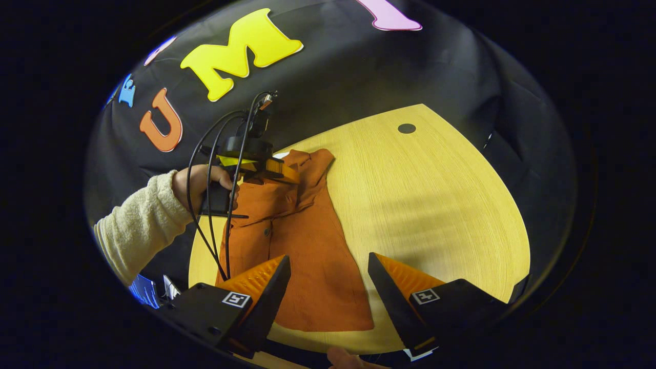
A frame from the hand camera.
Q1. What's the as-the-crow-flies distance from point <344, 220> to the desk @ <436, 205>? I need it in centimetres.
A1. around 19.1 centimetres

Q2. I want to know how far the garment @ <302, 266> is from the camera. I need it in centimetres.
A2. around 29.4 centimetres

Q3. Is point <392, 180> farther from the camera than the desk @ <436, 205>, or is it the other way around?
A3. point <392, 180>

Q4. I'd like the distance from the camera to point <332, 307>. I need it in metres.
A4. around 0.216 metres

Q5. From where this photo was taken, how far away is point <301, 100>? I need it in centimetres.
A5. around 44.7 centimetres

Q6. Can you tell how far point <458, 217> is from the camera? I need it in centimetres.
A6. around 22.8 centimetres

